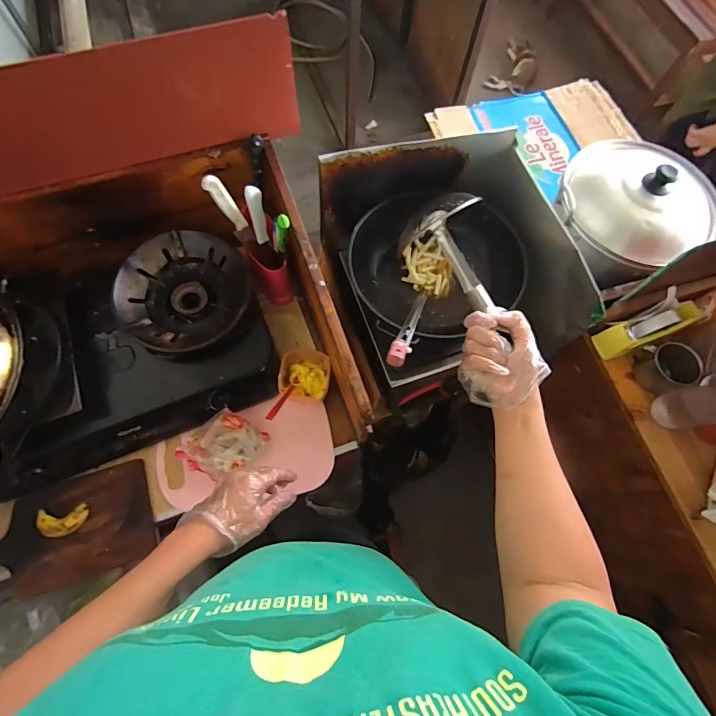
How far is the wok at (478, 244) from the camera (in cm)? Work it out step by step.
Opposite edges: (347, 261), (525, 261)
Real size ≈ 35.6 cm
Size in the image = 525 − 347 = 178 px
Focal length ≈ 390 px
Distance from the camera = focal length × real size ÷ size in the image = 390 × 35.6 ÷ 178 = 78.0 cm
